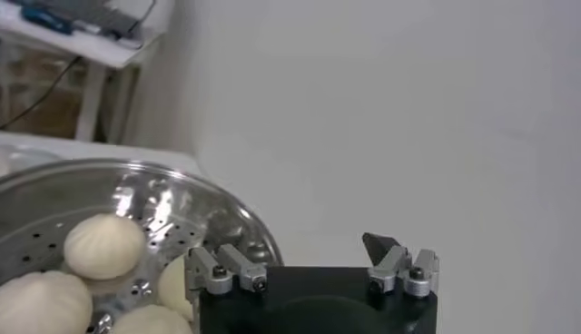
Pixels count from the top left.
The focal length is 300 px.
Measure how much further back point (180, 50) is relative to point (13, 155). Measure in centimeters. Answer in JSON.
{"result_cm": 63.5}
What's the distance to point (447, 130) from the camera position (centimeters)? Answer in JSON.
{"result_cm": 37.2}
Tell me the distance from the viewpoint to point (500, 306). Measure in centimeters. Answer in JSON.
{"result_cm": 31.8}
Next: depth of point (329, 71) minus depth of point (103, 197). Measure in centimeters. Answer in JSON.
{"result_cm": 15.3}
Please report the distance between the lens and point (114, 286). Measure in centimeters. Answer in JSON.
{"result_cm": 31.5}
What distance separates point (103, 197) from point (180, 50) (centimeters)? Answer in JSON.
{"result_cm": 100.1}
